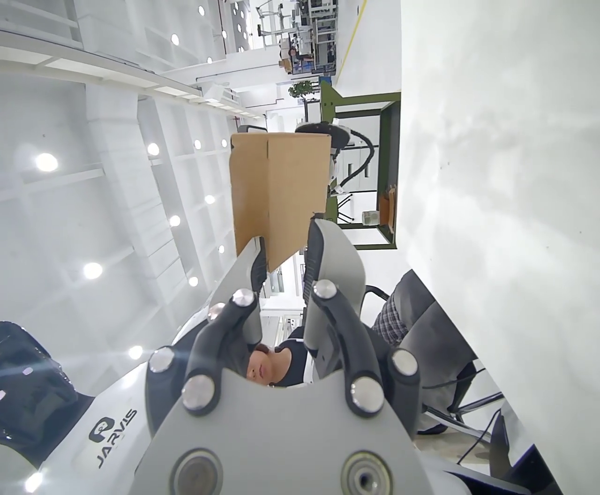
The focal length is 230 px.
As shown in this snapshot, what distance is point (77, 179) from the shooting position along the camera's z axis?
308.6 cm

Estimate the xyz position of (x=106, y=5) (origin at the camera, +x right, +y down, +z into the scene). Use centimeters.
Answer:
(-284.5, -346.5, 294.8)

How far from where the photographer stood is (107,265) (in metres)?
3.398

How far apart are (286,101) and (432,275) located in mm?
6010

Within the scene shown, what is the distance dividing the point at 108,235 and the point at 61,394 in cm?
404.0

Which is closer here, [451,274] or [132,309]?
[451,274]

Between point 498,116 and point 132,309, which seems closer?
point 498,116

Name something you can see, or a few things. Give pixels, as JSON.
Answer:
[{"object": "thin brown board", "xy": [282, 188]}]

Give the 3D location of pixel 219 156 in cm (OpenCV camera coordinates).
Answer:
(-189.2, -195.8, 561.3)

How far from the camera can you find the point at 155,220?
159.11 inches

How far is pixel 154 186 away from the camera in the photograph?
13.340 ft

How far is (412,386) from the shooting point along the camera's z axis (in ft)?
0.199

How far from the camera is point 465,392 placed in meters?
0.598

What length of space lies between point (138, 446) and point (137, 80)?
15.597 feet

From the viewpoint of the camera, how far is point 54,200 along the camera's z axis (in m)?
2.821

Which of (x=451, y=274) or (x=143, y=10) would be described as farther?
(x=143, y=10)

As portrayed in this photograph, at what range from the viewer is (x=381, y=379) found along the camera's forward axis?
0.212 ft

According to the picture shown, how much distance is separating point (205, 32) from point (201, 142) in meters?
2.515
